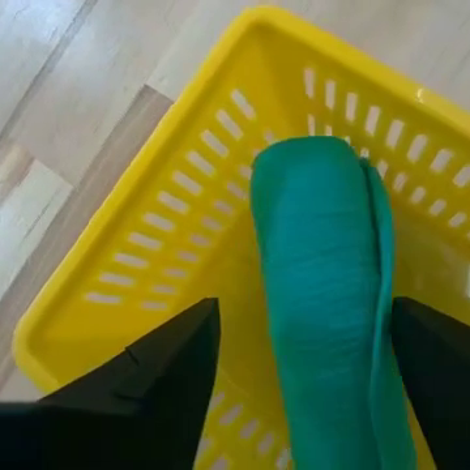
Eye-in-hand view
gripper tip distance to the green roll at <312, 248> (centimetres) ... 1.7
gripper tip distance to the basket at <111, 287> (centimetres) ... 6.0
